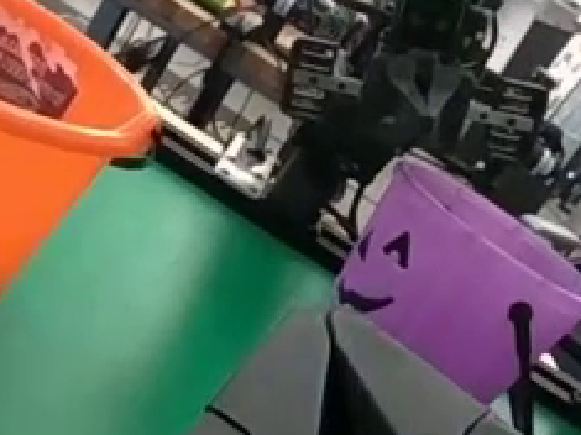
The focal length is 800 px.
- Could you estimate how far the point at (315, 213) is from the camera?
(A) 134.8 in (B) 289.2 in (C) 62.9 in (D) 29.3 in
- D
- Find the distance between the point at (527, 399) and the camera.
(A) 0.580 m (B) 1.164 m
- A
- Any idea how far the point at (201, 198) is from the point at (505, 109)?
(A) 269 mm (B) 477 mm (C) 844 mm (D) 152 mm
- A
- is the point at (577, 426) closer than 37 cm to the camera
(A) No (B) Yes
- A
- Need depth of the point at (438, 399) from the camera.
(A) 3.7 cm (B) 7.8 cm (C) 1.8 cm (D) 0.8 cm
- B
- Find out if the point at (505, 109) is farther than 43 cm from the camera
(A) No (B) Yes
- B
